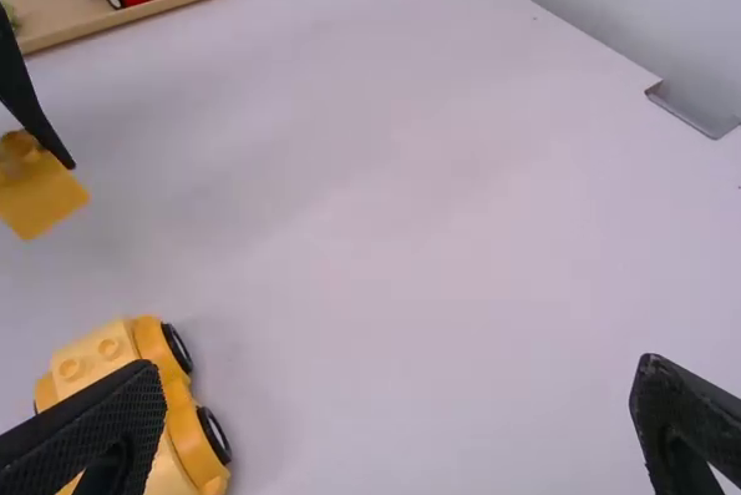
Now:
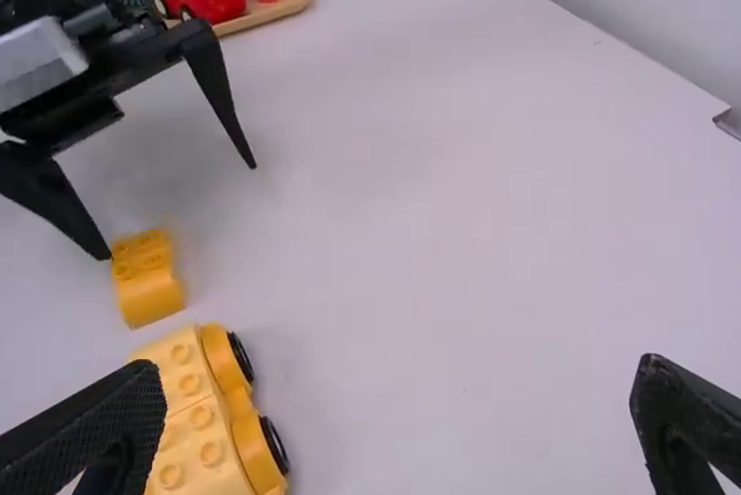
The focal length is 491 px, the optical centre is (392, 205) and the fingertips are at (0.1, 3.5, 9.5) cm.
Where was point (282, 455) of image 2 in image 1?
[222, 445]
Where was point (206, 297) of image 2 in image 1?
[127, 286]
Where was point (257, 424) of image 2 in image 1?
[194, 415]
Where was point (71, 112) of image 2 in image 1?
out of view
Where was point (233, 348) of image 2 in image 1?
[168, 339]
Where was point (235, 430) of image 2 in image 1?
[171, 423]
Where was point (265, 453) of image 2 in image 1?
[204, 444]
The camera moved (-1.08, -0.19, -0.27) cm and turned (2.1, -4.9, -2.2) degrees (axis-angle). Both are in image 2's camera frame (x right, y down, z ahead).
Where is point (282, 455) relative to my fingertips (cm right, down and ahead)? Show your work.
In image 1: (222, 445)
Lens distortion: small
Corrected for the turn = (222, 445) rotated by (-2.1, 4.9, 2.2) degrees = (256, 455)
Disparity in x = 256 - 282 = -26 px
Pixels from centre = 256 - 392 = -136 px
Depth = (focal length × move right - pixels from centre × move ahead) / disparity = (491 × (-1.08) - (-136) × (-0.27)) / (-26) = (-530.28 - 36.72) / (-26) = -567 / (-26) = 21.8 cm
Right of the camera ≈ -5.0 cm
Down from the camera ≈ 11.2 cm
From the fingertips = (right, down, depth) - fingertips = (-5.0, 11.2, 21.8) - (0.1, 3.5, 9.5) = (-5.1, 7.7, 12.3) cm
Between the fingers? no
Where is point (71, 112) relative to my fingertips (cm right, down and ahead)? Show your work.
In image 1: out of view, so can't triangulate
Depth ≈ 25.7 cm
Right of the camera ≈ -17.1 cm
Down from the camera ≈ -4.9 cm
From the fingertips = (right, down, depth) - fingertips = (-17.1, -4.9, 25.7) - (0.1, 3.5, 9.5) = (-17.2, -8.4, 16.2) cm
Between the fingers? no
